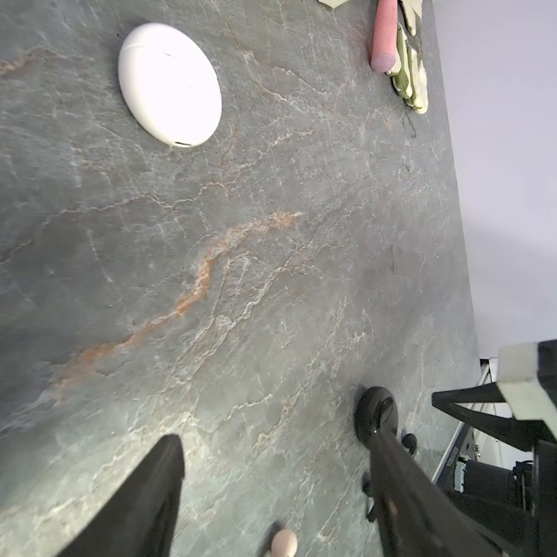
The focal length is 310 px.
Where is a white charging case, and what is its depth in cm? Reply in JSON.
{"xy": [164, 68], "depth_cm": 13.7}
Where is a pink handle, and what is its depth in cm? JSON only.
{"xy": [384, 53], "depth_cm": 33.3}
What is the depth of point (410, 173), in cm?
41.1
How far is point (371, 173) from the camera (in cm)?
32.5
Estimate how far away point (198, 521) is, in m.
0.15
